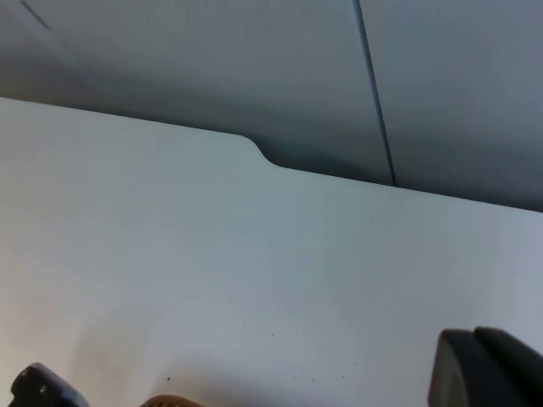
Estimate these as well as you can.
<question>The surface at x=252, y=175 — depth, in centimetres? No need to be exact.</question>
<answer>Roughly 60 centimetres from the viewpoint.</answer>
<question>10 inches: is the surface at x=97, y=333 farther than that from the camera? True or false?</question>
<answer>true</answer>
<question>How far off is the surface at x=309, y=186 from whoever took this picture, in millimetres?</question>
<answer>571 millimetres or so.</answer>
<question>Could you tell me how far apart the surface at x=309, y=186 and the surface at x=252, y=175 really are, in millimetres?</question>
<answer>Straight line: 68 millimetres.</answer>
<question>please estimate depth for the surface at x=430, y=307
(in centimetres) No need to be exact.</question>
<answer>It's about 48 centimetres away.</answer>
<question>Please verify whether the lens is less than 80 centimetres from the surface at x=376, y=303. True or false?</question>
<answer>true</answer>
